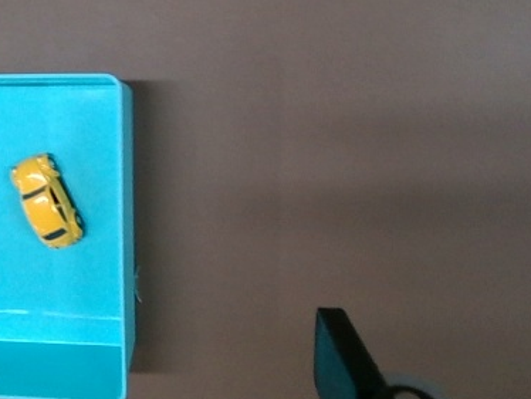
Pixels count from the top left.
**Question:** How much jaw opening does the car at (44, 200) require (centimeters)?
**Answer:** Just about 4.9 centimeters.

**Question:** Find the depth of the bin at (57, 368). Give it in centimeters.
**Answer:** Looks like 58.6 centimeters.

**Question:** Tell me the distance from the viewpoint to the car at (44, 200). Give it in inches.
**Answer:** Roughly 23.0 inches.

